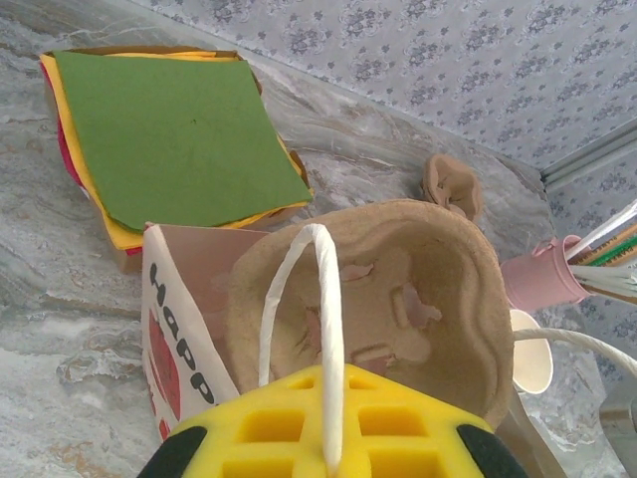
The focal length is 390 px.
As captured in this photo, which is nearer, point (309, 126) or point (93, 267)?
point (93, 267)

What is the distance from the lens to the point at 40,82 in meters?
0.395

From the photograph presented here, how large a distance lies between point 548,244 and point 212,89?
51.6cm

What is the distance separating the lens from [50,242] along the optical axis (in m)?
0.346

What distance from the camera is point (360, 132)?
613 millimetres

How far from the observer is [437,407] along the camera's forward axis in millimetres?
68

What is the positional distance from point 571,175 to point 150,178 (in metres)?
0.886

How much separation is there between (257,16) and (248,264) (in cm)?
51.4

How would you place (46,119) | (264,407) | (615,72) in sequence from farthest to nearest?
(615,72)
(46,119)
(264,407)

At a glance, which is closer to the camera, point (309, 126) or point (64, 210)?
point (64, 210)

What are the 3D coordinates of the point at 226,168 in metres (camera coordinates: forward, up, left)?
(0.397, 0.072, 0.098)

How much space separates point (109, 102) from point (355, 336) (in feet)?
1.072

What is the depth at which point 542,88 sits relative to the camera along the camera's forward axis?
673mm

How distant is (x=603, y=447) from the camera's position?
613 millimetres

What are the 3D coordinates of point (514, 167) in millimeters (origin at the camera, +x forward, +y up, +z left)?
(814, 150, -400)

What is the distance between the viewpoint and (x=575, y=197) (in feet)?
2.825

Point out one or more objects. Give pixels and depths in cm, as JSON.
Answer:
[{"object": "pulp cup carrier", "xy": [398, 298], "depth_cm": 18.5}]

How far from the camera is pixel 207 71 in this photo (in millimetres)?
435
